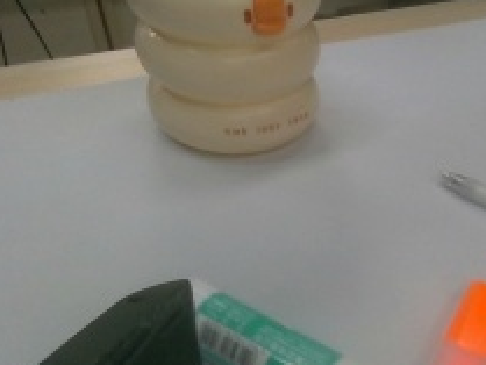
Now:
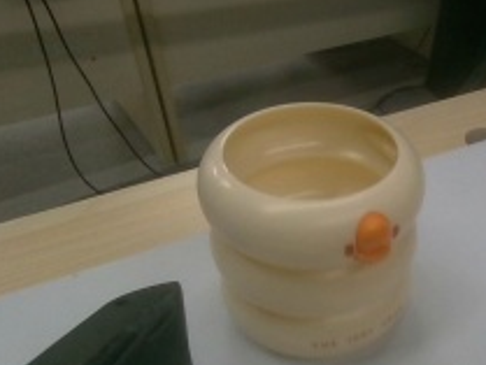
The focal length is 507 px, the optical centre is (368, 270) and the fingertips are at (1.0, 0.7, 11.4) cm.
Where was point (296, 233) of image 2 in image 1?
out of view
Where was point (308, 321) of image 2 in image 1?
[218, 107]
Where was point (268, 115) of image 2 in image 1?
out of view
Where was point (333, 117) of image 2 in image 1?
out of view
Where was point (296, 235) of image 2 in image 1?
[202, 0]
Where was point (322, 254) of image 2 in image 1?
[225, 18]
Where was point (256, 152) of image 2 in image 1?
out of view
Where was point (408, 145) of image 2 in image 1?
out of view
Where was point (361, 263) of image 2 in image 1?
[262, 39]
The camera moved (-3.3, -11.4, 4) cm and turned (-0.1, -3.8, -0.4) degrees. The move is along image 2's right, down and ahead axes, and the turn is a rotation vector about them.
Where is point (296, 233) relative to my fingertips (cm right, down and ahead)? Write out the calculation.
Same point in image 1: out of view, so can't triangulate
Depth by eye ≈ 20.2 cm
Right of the camera = (x - centre x) · depth / focal length = (296 - 368) · 20.2 / 507 = -2.9 cm
Down from the camera = (y - centre y) · depth / focal length = (233 - 270) · 20.2 / 507 = -1.5 cm
From the fingertips = (right, down, depth) - fingertips = (-2.9, -1.5, 20.2) - (1.0, 0.7, 11.4) = (-3.9, -2.2, 8.8) cm
Between the fingers? no
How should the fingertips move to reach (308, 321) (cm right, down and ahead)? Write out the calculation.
Same point in image 1: (218, 107)
Lens distortion: small
With the camera's turn undone = (218, 107) rotated by (0.1, 3.8, 0.4) degrees = (255, 108)
Disparity in y = 108 - 321 = -213 px
Pixels from centre = 108 - 270 = -162 px
Depth = (focal length · move down - pixels from centre · move ahead) / disparity = (507 · (-11.4) - (-162) · 4) / (-213) = (-5779.8 - (-648)) / (-213) = -5131.8 / (-213) = 24.1 cm
Right of the camera = (x - centre x) · depth / focal length = (308 - 368) · 24.1 / 507 = -2.9 cm
Down from the camera = (y - centre y) · depth / focal length = (321 - 270) · 24.1 / 507 = 2.4 cm
From the fingertips = (right, down, depth) - fingertips = (-2.9, 2.4, 24.1) - (1.0, 0.7, 11.4) = (-3.9, 1.7, 12.7) cm
Between the fingers? no
